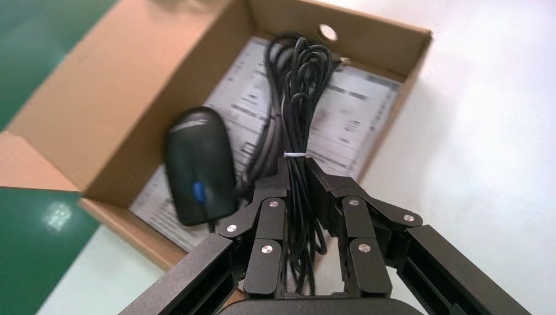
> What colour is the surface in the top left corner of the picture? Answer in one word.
Green
> Report the depth value at the paper @ (x=357, y=115).
25.2 centimetres
> What's the distance from my viewpoint to pixel (x=66, y=257)?
26.4 centimetres
> What is the true 3D distance from pixel (x=113, y=216) to pixel (x=107, y=232)?
6.8 centimetres
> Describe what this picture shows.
A black gripper reaches around a tied bundle of black cable at an open cardboard box that also holds a rounded black device and printed paper.
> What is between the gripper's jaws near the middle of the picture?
It is a tied bundle of cable.
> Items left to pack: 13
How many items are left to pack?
There are 13 items left to pack.
> How far is pixel (x=186, y=50) to the paper @ (x=357, y=115)?
16.2 centimetres
